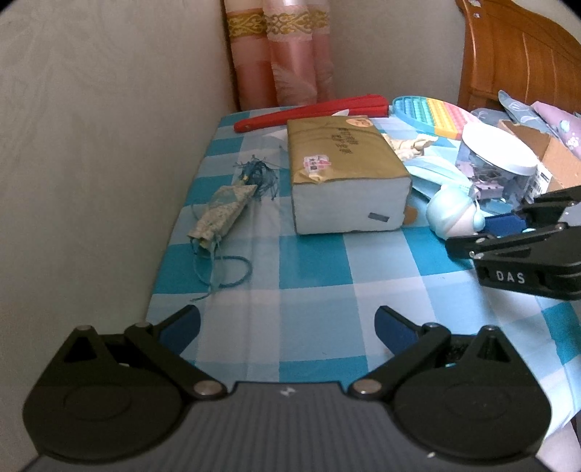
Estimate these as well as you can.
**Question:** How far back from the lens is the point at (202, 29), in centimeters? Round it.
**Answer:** Roughly 32cm.

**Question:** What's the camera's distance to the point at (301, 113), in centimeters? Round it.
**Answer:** Roughly 40cm.

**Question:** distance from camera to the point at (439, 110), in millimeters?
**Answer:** Roughly 423mm.

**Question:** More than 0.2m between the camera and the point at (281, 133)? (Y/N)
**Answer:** Y.

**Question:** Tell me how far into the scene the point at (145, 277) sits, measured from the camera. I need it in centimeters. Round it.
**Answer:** Roughly 20cm.

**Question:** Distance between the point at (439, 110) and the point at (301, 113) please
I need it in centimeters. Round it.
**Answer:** Roughly 28cm.

